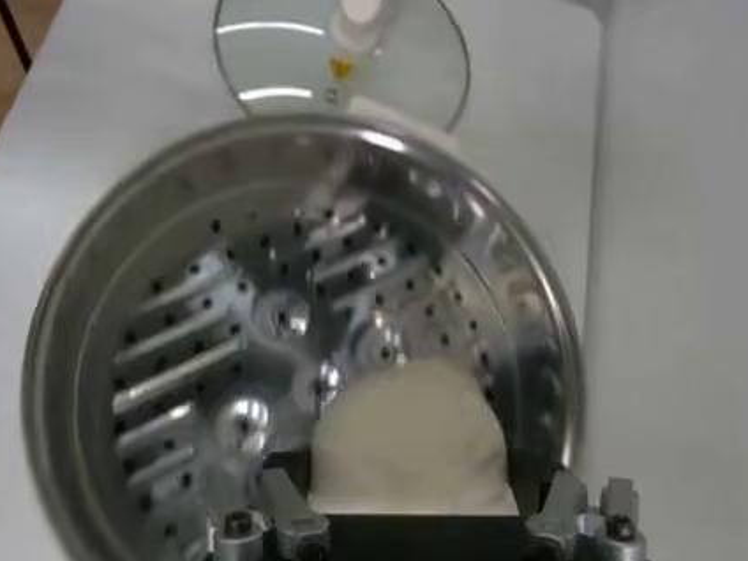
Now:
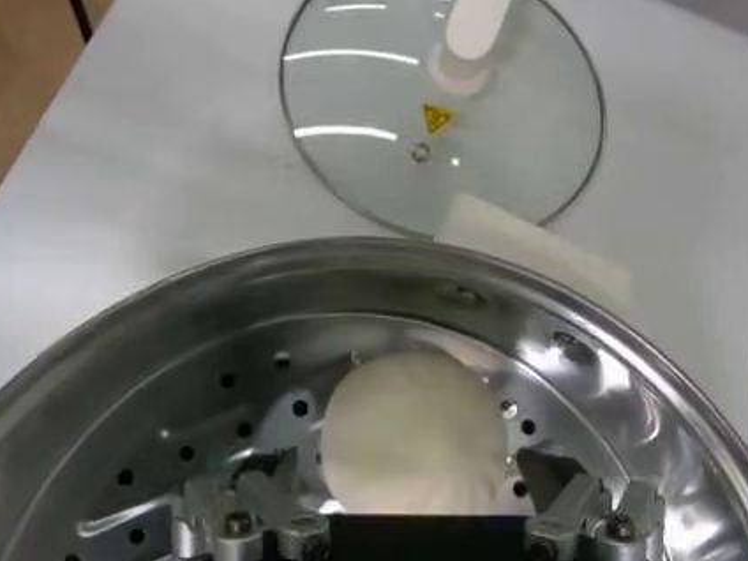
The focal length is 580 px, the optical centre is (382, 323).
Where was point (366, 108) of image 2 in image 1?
[285, 65]
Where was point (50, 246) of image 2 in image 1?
[47, 179]
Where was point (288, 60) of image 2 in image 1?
[220, 32]
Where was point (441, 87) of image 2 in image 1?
[342, 45]
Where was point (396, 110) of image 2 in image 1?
[309, 67]
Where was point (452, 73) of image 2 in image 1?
[350, 34]
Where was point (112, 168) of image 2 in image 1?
[88, 118]
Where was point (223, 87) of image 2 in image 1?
[169, 52]
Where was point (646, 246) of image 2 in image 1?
[506, 159]
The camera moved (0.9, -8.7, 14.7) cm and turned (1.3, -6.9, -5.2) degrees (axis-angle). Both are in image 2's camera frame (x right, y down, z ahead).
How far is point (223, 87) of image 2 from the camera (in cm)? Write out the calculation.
Same point in image 1: (169, 52)
Lens distortion: small
Corrected for the turn = (169, 52) rotated by (-1.3, 6.9, 5.2) degrees = (270, 62)
Shift in x = 270 − 223 = 47 px
Pixels from centre = 270 − 382 = -112 px
Depth = (focal length × move right − pixels from centre × move ahead) ÷ shift = (580 × 0.9 − (-112) × 14.7) ÷ 47 = (522 − (-1646.4)) ÷ 47 = 2168.4 ÷ 47 = 46.1 cm
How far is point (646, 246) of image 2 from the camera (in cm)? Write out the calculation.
Same point in image 1: (506, 159)
Lens distortion: small
Corrected for the turn = (506, 159) rotated by (-1.3, 6.9, 5.2) degrees = (595, 183)
Shift in y = 183 − 246 = -63 px
Pixels from centre = 183 − 323 = -140 px
Depth = (focal length × move down − pixels from centre × move ahead) ÷ shift = (580 × (-8.7) − (-140) × 14.7) ÷ (-63) = (-5046 − (-2058)) ÷ (-63) = -2988 ÷ (-63) = 47.4 cm
